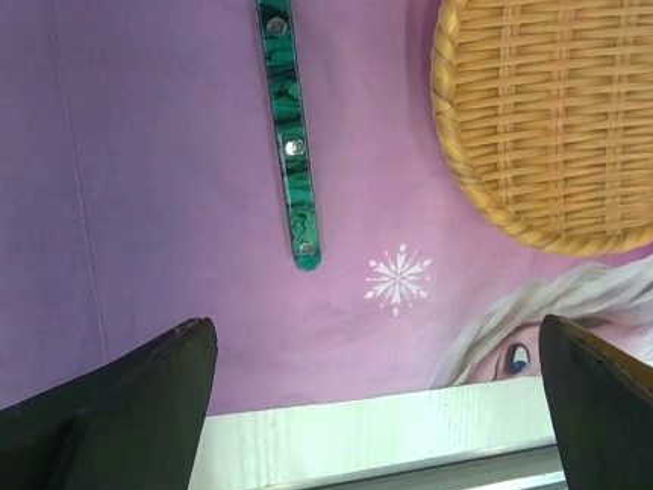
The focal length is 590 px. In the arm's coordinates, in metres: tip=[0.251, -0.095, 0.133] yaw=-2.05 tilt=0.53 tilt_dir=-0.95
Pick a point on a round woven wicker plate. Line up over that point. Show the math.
Round woven wicker plate: pixel (624, 41)
Going straight down, the gripper lands at: (309, 199)
Error right in the picture ~ 0.138 m
Error up in the picture ~ 0.060 m
Picture right, in the arm's axes = (cos(yaw), sin(yaw)) = (cos(-2.05), sin(-2.05)) = (-0.461, -0.887)
Picture up, in the arm's axes = (-sin(yaw), cos(yaw)) = (0.887, -0.461)
Move = error right * picture right + error up * picture up = 0.138 * (-0.461, -0.887) + 0.060 * (0.887, -0.461) = (-0.010, -0.150) m
Target = tip + move = (0.251, -0.095) + (-0.010, -0.150) = (0.241, -0.245) m
Distance to move = sqrt((-0.010)**2 + (-0.150)**2) = 0.150 m
Lined up before the move (within 0.02 m)? 0.150 >= 0.02, so no
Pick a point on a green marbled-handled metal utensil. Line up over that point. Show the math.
Green marbled-handled metal utensil: pixel (274, 9)
Going straight down, the gripper lands at: (309, 199)
Error right in the picture ~ -0.010 m
Error up in the picture ~ 0.074 m
Picture right, in the arm's axes = (cos(yaw), sin(yaw)) = (cos(-2.05), sin(-2.05)) = (-0.461, -0.887)
Picture up, in the arm's axes = (-sin(yaw), cos(yaw)) = (0.887, -0.461)
Move = error right * picture right + error up * picture up = -0.010 * (-0.461, -0.887) + 0.074 * (0.887, -0.461) = (0.070, -0.025) m
Target = tip + move = (0.251, -0.095) + (0.070, -0.025) = (0.321, -0.120) m
Distance to move = sqrt(0.070**2 + (-0.025)**2) = 0.074 m
Lined up before the move (within 0.02 m)? 0.074 >= 0.02, so no
